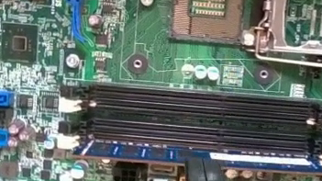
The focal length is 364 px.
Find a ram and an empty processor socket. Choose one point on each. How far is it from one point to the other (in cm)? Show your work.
Ram: at (159, 150), depth ≈ 20.5 cm
Empty processor socket: at (205, 5), depth ≈ 21.1 cm
Gap across the image ≈ 8.7 cm
Depth gap = 21.1 − 20.5 = 0.6 cm
Total distance = √(gap across the image² + depth gap²) = √(8.7² + 0.6²) = 8.7 cm
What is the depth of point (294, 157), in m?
0.205
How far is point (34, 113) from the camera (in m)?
0.219
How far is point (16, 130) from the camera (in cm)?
21.8
